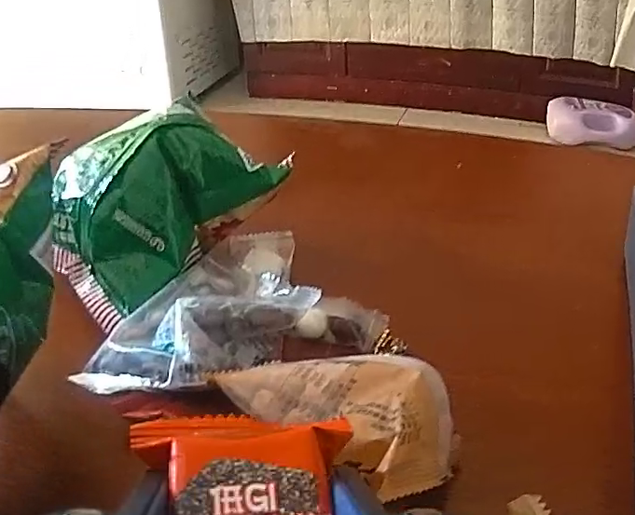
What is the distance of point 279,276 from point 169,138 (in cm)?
8.5

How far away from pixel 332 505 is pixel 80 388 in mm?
207

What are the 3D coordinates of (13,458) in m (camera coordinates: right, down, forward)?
(-0.122, 0.080, 0.251)

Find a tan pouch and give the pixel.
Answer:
(357,406)

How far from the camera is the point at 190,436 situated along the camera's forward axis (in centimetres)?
12.1

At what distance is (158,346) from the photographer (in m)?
0.269

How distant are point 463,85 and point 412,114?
172 millimetres

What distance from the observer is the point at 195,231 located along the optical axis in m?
0.336

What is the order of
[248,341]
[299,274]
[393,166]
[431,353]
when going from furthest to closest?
[393,166] > [299,274] > [431,353] > [248,341]

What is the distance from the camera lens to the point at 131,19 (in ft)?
6.148

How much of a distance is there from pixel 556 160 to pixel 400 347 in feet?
0.849

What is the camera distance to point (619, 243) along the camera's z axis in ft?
1.245

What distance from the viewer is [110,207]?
1.045 ft

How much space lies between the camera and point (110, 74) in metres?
1.992

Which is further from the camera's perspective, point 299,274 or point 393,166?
point 393,166

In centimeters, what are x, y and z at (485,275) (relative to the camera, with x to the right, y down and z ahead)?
(8.8, 0.8, 35.5)

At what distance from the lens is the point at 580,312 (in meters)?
0.324

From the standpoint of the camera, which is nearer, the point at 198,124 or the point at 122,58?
the point at 198,124
